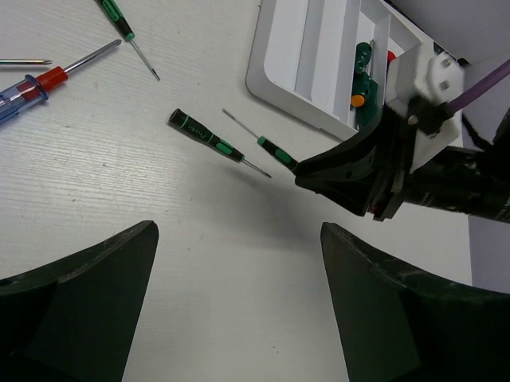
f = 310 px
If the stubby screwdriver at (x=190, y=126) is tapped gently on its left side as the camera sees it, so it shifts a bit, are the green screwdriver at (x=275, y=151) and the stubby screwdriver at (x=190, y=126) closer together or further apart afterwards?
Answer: closer together
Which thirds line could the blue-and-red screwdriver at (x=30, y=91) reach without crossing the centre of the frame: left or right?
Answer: left
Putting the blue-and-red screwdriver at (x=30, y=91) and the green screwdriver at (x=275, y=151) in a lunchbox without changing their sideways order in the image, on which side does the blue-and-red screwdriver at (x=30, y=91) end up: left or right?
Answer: left
